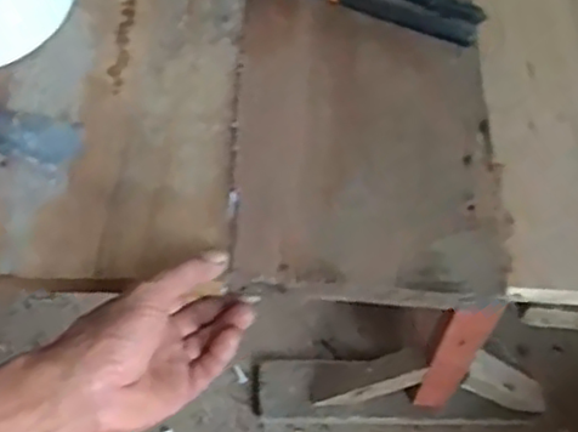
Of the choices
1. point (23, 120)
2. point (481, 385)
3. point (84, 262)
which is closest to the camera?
point (84, 262)

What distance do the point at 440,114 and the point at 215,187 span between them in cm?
18.1

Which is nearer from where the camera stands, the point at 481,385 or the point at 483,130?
the point at 483,130

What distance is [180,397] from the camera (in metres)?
0.50

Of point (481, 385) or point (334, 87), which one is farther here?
point (481, 385)

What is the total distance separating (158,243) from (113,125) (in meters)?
0.10

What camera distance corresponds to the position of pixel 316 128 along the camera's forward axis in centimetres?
57.0

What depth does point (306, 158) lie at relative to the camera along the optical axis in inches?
22.01

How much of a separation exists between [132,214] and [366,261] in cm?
16.3

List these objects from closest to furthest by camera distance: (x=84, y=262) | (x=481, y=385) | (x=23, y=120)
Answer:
(x=84, y=262)
(x=23, y=120)
(x=481, y=385)

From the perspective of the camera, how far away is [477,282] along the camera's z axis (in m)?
0.52

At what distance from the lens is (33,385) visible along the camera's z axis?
43.6 cm

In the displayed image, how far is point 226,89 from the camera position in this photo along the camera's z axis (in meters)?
0.59

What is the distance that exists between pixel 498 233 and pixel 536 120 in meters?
0.10

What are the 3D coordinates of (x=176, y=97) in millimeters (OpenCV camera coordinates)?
(-85, -90, 586)

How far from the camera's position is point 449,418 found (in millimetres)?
1367

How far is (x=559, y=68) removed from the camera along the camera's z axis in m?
0.61

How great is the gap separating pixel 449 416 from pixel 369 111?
92.5 cm

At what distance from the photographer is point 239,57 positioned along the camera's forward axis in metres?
0.60

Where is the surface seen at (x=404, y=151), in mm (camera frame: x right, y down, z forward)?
(86, -48, 566)

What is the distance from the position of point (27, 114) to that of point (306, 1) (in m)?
0.24

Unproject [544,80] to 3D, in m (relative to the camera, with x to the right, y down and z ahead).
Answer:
(0.203, -0.108, 0.602)

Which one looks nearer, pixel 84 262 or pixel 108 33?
pixel 84 262
